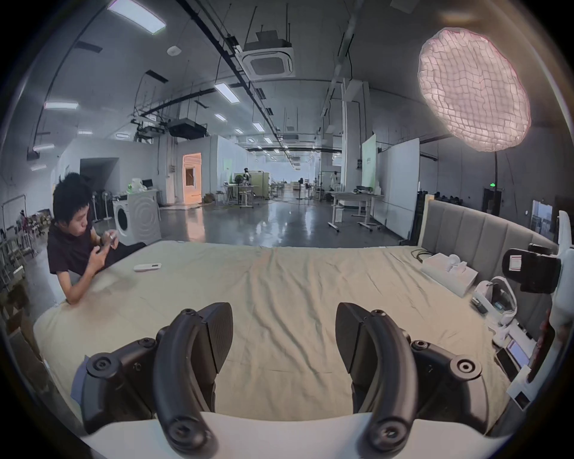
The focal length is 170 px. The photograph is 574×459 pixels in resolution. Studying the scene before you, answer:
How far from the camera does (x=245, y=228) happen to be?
3.414 metres

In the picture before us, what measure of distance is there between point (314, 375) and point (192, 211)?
234.47 inches

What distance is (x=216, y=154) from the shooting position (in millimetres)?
6323

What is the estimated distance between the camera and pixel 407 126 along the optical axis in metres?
5.121

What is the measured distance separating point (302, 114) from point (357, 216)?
17.743 ft

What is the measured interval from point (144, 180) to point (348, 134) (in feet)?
27.331

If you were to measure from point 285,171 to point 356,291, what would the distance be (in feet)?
22.958

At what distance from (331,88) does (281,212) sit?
471.2 centimetres

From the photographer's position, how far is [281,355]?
335mm

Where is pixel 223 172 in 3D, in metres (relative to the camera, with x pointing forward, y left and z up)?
(6.785, 2.748, 2.500)

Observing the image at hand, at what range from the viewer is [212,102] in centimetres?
523.5

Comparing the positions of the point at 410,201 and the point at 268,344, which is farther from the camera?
the point at 410,201

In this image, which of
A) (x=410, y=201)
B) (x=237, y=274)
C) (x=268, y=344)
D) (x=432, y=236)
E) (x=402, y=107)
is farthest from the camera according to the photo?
(x=402, y=107)

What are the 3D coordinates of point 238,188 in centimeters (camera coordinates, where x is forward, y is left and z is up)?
(638.5, 191.5, 164.3)

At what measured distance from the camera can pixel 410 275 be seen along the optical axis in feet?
2.164

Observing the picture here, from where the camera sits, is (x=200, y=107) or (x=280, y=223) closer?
(x=280, y=223)

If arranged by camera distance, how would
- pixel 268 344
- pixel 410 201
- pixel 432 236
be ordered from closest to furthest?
pixel 268 344, pixel 432 236, pixel 410 201

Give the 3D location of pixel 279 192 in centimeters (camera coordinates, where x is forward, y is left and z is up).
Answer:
(694.0, 29.6, 158.6)

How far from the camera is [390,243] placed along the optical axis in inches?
99.06

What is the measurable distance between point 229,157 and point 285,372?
7995 mm

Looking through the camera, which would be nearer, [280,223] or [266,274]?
[266,274]

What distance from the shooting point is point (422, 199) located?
7.627ft

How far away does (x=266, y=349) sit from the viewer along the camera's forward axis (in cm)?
35.0
